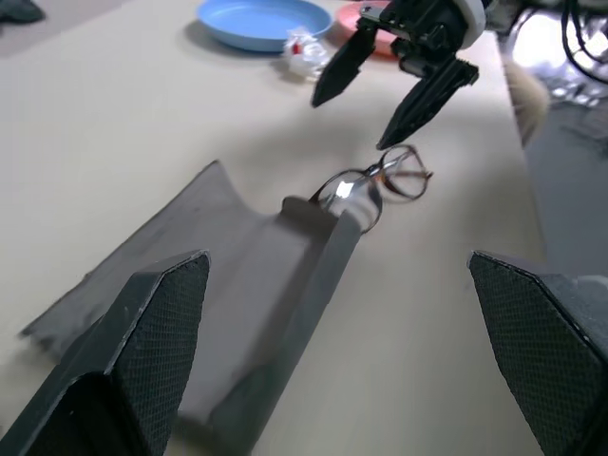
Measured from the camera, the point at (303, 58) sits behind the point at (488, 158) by 6.4 centimeters.
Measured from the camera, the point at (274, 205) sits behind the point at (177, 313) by 20.8 centimeters.
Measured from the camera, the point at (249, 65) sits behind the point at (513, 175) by 11.8 centimeters.
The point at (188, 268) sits 8.8 centimeters from the camera.
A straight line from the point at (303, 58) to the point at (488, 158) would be 22.7 centimeters long.
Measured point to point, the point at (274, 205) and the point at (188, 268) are 20.1 centimeters apart.
